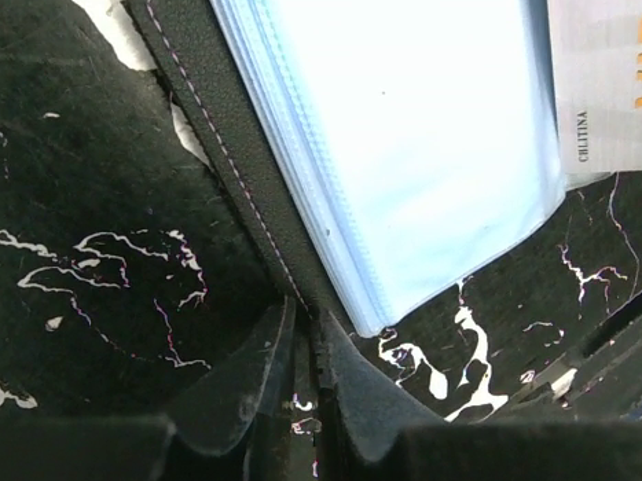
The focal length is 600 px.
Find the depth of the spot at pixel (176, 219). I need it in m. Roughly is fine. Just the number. 0.12
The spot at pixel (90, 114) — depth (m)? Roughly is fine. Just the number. 0.11
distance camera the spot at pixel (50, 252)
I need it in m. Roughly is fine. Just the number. 0.12
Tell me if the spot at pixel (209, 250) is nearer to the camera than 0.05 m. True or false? false
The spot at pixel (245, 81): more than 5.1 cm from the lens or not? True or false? true
